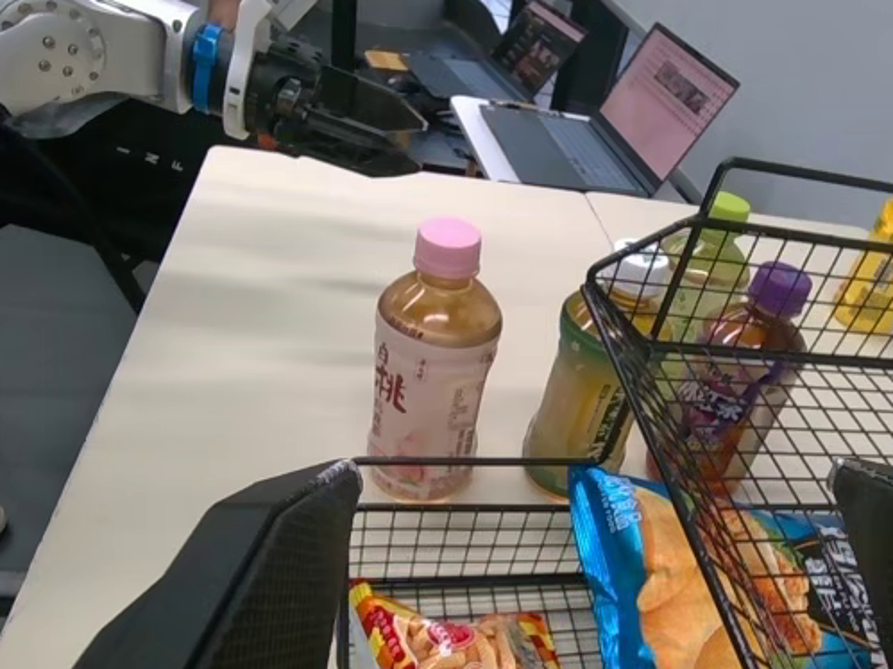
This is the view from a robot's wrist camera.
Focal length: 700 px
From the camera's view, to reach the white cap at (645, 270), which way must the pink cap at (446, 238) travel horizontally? right
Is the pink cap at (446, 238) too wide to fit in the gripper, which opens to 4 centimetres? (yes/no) no
